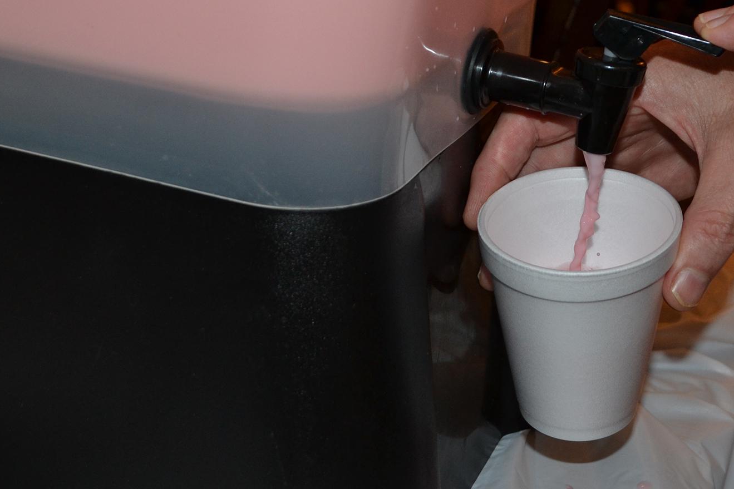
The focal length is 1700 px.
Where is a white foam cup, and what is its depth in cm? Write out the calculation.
Location: (586, 306)
Edge pixels: (578, 167), (578, 439)
Size in pixels = 439 - 167 = 272 px
True size ≈ 10.5 cm
Depth = focal length * true size / size in pixels = 1700 * 10.5 / 272 = 65.6 cm
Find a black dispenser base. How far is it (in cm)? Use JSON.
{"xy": [156, 331], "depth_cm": 62.3}
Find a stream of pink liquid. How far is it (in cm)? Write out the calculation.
Location: (590, 207)
Edge pixels: (578, 270), (599, 154)
Size in pixels = sqrt((599 - 578)^2 + (270 - 154)^2) = 118 px
True size ≈ 4.7 cm
Depth = focal length * true size / size in pixels = 1700 * 4.7 / 118 = 67.7 cm
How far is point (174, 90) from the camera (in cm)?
59.1
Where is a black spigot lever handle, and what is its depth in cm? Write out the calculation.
Location: (646, 34)
Edge pixels: (592, 30), (724, 49)
Size in pixels = sqrt((724 - 592)^2 + (49 - 30)^2) = 133 px
True size ≈ 4.9 cm
Depth = focal length * true size / size in pixels = 1700 * 4.9 / 133 = 62.6 cm
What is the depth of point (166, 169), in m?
0.609
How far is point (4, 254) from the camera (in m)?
0.634
